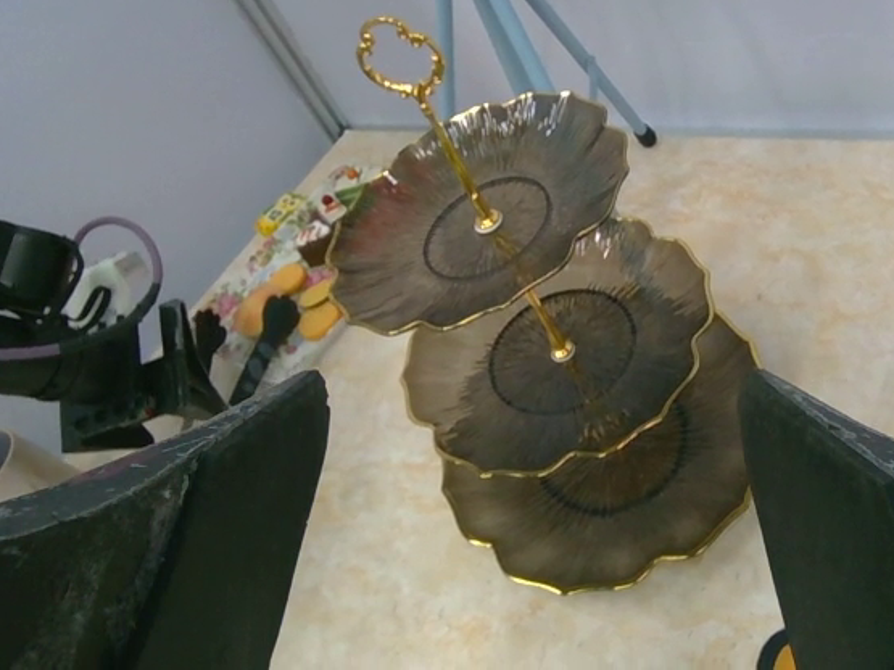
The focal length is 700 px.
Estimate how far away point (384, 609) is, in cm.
51.0
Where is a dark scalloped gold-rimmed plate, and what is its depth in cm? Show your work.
Pixel: (429, 274)
Opposite edges: (337, 303), (607, 127)
Span in pixels = √((607 - 337)² + (303 - 127)²) = 322 px
Actual span ≈ 16.4 cm
Distance from the camera = focal length · actual span / span in pixels = 700 · 16.4 / 322 = 35.7 cm
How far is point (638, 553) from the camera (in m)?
0.452
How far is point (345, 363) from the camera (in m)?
0.695
